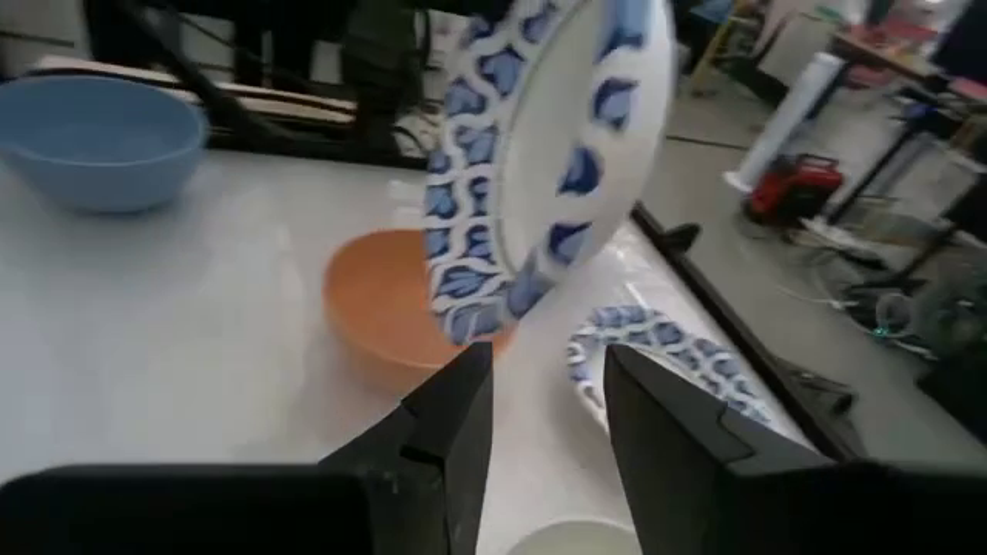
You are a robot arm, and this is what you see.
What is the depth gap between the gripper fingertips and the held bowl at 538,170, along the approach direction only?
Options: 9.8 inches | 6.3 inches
6.3 inches

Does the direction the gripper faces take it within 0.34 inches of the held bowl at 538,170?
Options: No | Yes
No

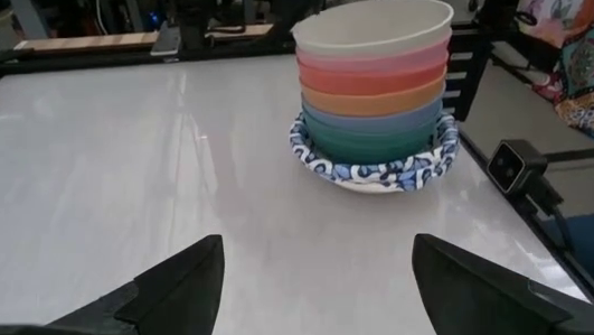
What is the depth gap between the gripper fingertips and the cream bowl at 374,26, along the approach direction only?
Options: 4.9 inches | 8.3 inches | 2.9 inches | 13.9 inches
13.9 inches

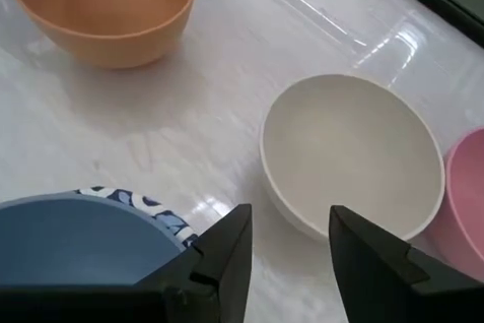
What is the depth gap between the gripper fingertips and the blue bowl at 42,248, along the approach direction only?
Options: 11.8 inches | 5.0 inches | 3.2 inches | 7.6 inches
3.2 inches

